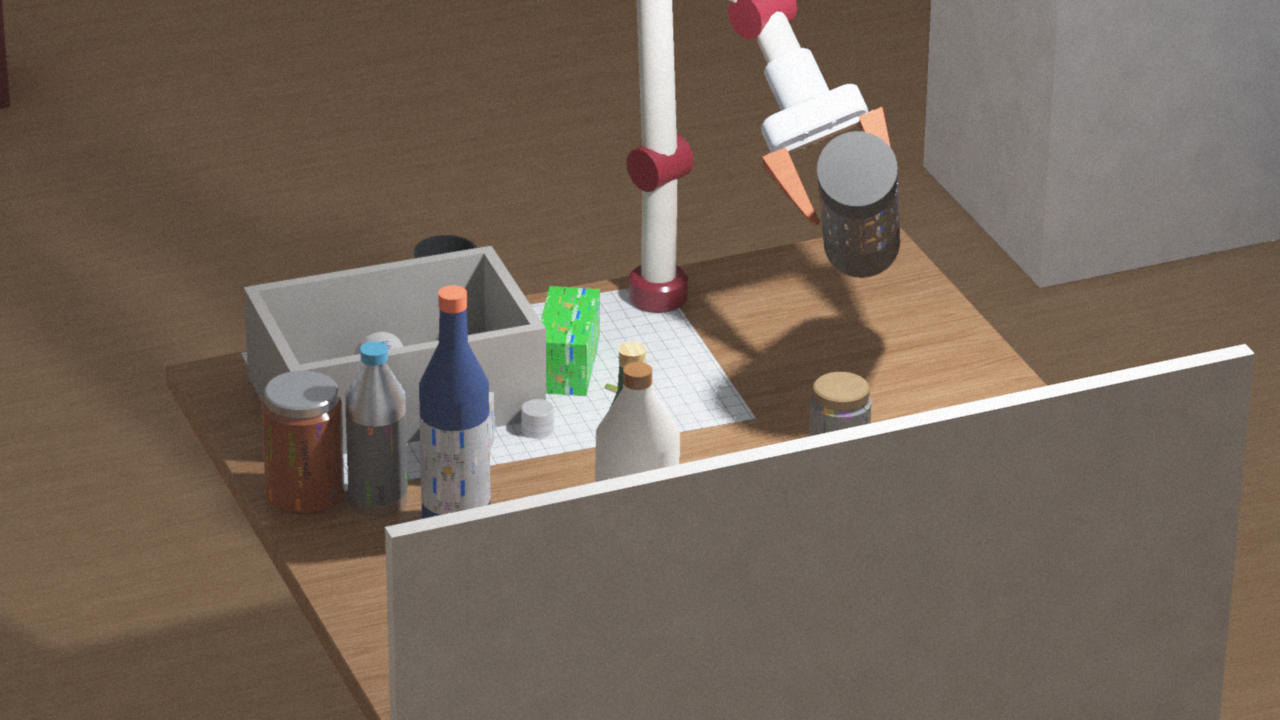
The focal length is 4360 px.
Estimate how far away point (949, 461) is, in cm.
452.4
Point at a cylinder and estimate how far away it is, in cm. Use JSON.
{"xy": [537, 418], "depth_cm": 496.7}
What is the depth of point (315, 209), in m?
7.06
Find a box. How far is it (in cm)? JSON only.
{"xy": [571, 338], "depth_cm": 503.6}
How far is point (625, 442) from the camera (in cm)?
452.0
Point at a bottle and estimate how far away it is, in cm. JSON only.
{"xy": [376, 436], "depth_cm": 478.6}
